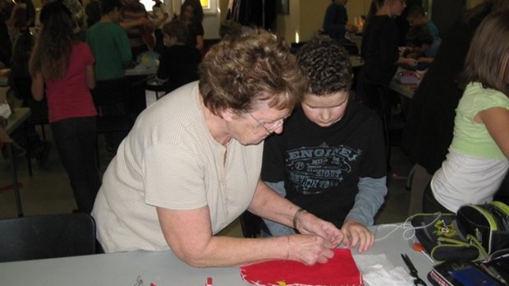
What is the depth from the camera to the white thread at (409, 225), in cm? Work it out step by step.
Opposite edges: (374, 237), (444, 214)
Real size parallel to the image plane ≈ 24.9 cm
Size in pixels = √((444 - 374)² + (237 - 214)²) = 74 px
Focal length ≈ 530 px
Distance = focal length · real size / size in pixels = 530 · 24.9 / 74 = 178.3 cm
